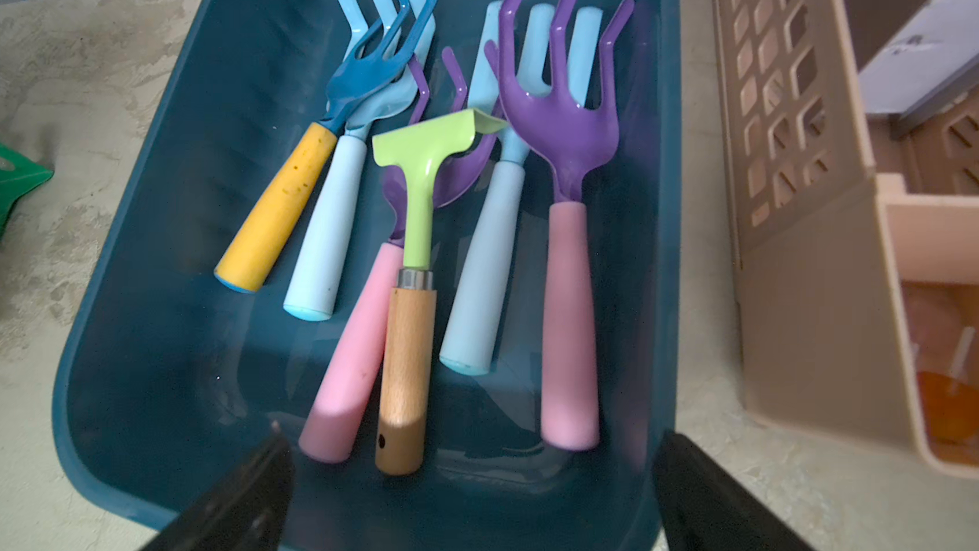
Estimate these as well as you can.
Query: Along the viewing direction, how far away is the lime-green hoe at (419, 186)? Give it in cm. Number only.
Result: 19.5
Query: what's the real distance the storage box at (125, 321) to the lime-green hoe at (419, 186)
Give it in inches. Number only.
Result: 6.0
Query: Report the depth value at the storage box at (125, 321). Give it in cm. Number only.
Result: 18.7
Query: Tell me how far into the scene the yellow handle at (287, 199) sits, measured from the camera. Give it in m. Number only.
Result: 0.234
